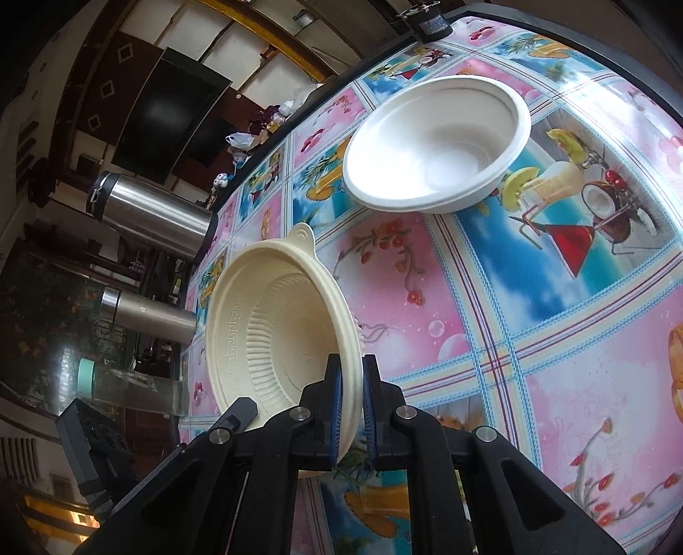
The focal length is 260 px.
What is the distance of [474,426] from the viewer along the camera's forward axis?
11.1 centimetres

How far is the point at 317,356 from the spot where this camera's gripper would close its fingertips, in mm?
40

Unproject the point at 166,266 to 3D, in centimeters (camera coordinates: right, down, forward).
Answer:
(-136.2, -20.8, 161.4)

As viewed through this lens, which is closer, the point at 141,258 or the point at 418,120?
the point at 418,120

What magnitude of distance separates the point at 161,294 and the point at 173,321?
1550mm

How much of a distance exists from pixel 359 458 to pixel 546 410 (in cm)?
11.5

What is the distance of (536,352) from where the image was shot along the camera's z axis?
0.102 metres

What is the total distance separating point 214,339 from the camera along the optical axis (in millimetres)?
168

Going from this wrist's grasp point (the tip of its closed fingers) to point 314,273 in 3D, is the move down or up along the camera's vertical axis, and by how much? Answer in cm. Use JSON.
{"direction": "up", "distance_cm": 4.5}

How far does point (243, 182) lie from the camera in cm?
47.2

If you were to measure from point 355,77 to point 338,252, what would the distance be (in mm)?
339

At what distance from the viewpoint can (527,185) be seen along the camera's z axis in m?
0.124

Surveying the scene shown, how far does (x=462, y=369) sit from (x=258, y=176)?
0.444 meters

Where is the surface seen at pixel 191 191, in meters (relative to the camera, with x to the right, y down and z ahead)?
(-1.643, -1.073, 2.242)

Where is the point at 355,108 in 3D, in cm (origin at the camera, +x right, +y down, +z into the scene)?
(0.9, -24.2, 28.1)

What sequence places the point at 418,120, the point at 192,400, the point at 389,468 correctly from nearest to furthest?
the point at 389,468 → the point at 418,120 → the point at 192,400

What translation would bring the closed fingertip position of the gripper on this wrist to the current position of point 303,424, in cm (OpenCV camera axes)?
(-1.5, 0.3, -5.6)

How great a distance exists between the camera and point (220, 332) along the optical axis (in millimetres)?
169

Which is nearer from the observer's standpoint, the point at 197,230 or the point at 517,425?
the point at 517,425

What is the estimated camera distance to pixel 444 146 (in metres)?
0.173

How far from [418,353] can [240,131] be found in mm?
2435

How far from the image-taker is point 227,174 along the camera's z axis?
6.923ft

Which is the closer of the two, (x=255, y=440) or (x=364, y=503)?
(x=255, y=440)

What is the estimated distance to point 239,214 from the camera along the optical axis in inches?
16.34

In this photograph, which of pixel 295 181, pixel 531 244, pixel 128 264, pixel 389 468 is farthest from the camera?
pixel 128 264

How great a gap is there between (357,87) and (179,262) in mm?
1921

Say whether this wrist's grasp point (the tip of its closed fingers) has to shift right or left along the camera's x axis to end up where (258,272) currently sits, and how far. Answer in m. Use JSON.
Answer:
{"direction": "left", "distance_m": 0.057}
